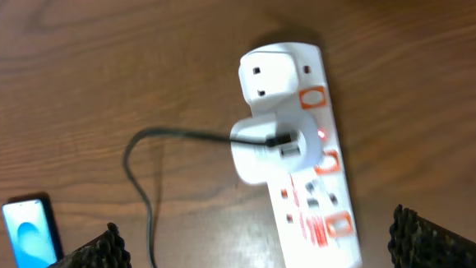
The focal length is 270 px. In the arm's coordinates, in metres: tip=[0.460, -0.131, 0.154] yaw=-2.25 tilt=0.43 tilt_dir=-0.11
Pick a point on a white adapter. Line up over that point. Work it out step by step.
White adapter: at (299, 167)
Spot straight below the gripper: (287, 177)
Gap right in the picture ≈ 0.011 m
Gap up in the picture ≈ 0.014 m
Picture right, in the arm's axes = (cos(yaw), sin(yaw)) = (cos(-2.25), sin(-2.25)) = (-0.628, -0.778)
Picture up, in the arm's axes = (-sin(yaw), cos(yaw)) = (0.778, -0.628)
Move = gap right × picture right + gap up × picture up = 0.011 × (-0.628, -0.778) + 0.014 × (0.778, -0.628) = (0.004, -0.017) m
Goal = tip + move = (0.460, -0.131) + (0.004, -0.017) = (0.464, -0.148) m
Length of the move = √(0.004² + (-0.017)²) = 0.017 m
Lined up already (within 0.02 m)? 0.017 < 0.02, so yes
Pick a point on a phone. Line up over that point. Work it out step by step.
Phone: at (27, 210)
Spot straight below the gripper: (287, 177)
Gap right in the picture ≈ -0.329 m
Gap up in the picture ≈ -0.064 m
Picture right, in the arm's axes = (cos(yaw), sin(yaw)) = (cos(-2.25), sin(-2.25)) = (-0.628, -0.778)
Picture up, in the arm's axes = (-sin(yaw), cos(yaw)) = (0.778, -0.628)
Move = gap right × picture right + gap up × picture up = -0.329 × (-0.628, -0.778) + (-0.064) × (0.778, -0.628) = (0.157, 0.296) m
Goal = tip + move = (0.460, -0.131) + (0.157, 0.296) = (0.617, 0.165) m
Length of the move = √(0.157² + 0.296²) = 0.335 m
Lined up already (within 0.02 m)? 0.335 ≥ 0.02, so no
